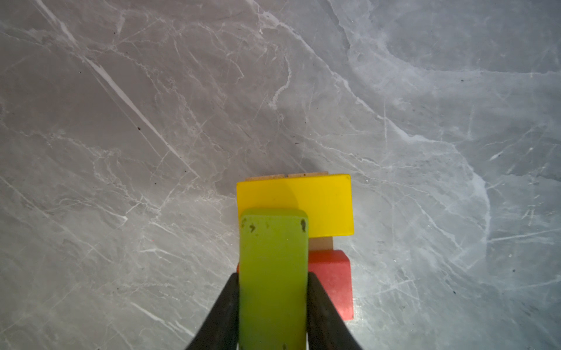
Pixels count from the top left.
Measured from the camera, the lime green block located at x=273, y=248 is 8.5 cm away.
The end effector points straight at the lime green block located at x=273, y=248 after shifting 0.1 cm to the right and 2.2 cm up.
